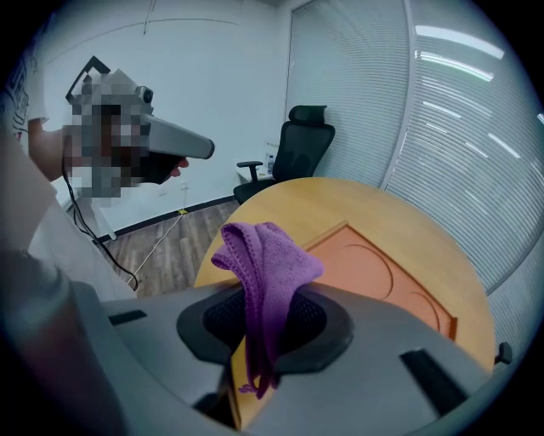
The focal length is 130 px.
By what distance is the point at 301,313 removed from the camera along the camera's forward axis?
0.07 meters

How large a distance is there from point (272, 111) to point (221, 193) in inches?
47.90

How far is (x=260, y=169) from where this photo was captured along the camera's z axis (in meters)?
1.55

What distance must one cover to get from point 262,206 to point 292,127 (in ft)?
3.35

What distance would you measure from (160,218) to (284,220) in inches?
67.97

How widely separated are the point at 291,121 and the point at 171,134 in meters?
1.23

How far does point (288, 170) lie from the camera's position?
43.95 inches

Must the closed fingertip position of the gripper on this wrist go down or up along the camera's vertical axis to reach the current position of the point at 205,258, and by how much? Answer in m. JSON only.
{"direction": "down", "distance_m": 0.026}

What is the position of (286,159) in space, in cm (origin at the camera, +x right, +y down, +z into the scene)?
(14.4, -50.7, 111.4)

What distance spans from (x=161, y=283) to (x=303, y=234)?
1206 millimetres

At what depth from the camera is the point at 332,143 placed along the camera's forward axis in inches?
36.48

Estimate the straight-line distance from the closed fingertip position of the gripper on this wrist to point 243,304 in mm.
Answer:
34

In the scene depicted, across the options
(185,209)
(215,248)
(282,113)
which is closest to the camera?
(215,248)

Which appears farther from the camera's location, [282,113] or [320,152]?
[282,113]

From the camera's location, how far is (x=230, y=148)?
1.39m

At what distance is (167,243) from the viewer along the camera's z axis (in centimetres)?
109.9

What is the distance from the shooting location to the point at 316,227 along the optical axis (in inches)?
12.03

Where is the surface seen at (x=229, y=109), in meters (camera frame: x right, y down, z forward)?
(-0.446, -1.147, 1.127)

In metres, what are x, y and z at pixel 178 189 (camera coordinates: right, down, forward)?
(-1.090, -0.302, 1.302)

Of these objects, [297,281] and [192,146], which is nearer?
[297,281]

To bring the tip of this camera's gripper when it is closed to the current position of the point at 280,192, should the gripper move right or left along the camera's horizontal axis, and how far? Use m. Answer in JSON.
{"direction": "right", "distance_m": 0.041}

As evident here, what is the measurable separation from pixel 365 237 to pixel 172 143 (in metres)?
0.28

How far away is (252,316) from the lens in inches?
2.85

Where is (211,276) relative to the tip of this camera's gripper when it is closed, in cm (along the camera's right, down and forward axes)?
(-9.2, 4.8, 8.3)

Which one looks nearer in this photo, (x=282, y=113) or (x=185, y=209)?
(x=282, y=113)

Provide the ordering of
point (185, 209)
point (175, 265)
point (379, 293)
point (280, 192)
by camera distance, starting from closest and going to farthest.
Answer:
1. point (379, 293)
2. point (280, 192)
3. point (175, 265)
4. point (185, 209)

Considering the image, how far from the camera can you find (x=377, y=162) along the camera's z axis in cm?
68.7
